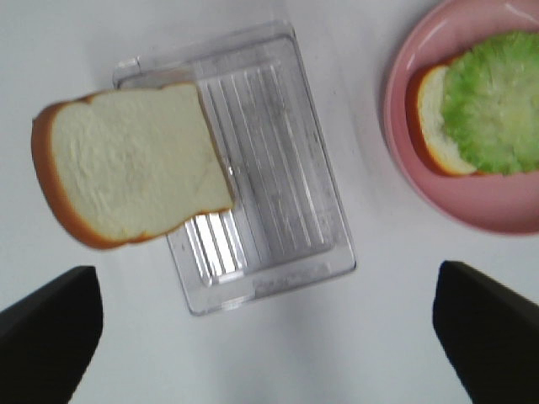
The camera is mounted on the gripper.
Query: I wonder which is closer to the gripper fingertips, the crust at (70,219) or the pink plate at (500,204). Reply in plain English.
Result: the crust
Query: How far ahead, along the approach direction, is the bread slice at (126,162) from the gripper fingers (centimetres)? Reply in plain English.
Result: Approximately 14.7 cm.
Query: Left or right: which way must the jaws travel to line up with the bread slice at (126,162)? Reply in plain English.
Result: From what I can see, left.
